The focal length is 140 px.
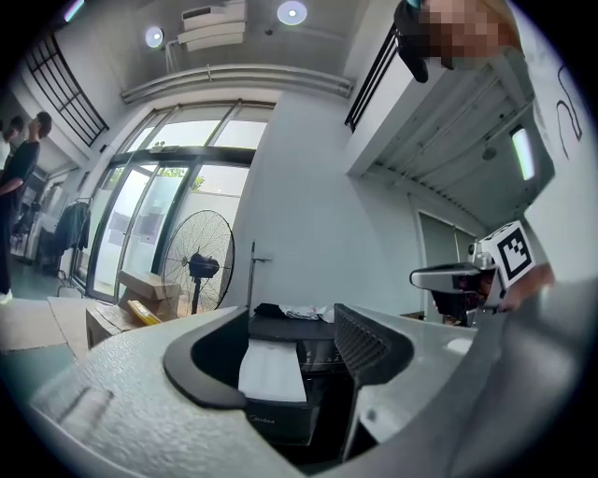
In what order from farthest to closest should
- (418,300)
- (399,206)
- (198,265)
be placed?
(399,206) → (418,300) → (198,265)

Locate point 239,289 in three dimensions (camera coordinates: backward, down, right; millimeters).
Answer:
(-1130, 463, -496)

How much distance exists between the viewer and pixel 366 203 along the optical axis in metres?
1.627

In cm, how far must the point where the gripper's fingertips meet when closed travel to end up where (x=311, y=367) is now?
49.4

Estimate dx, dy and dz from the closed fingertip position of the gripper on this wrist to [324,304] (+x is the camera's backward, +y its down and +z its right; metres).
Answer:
(-1.102, 0.577, 0.247)

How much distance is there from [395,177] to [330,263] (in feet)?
5.536

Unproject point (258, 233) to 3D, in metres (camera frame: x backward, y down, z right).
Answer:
(-1.304, -0.026, -0.365)

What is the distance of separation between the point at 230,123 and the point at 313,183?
2.463 metres

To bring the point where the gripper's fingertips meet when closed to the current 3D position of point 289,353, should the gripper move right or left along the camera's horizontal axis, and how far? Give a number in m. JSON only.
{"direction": "left", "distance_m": 0.034}

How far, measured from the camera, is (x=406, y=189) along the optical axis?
1812 mm

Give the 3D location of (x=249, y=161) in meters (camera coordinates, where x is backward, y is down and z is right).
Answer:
(-1.945, -1.140, -0.716)

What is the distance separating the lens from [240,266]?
1.191m

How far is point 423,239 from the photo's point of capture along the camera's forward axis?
1.629 meters

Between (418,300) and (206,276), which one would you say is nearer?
(206,276)

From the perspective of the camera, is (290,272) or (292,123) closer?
(290,272)

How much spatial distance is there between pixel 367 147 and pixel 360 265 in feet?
4.204

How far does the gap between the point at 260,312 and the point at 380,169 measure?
2240 millimetres

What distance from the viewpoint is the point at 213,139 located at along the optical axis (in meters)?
2.005

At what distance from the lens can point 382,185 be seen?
179.3 centimetres

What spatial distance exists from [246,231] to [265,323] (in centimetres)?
92.0

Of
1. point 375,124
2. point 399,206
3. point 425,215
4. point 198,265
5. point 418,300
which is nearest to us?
point 198,265

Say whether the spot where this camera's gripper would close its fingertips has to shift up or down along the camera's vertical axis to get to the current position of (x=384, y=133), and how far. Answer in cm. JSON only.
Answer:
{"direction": "up", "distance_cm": 107.9}

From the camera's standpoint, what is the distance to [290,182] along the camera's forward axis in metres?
1.528

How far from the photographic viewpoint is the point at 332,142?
6.181 feet

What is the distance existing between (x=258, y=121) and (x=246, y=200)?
2.319 meters

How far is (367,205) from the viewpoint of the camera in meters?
1.621

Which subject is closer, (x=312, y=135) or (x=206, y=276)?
(x=206, y=276)
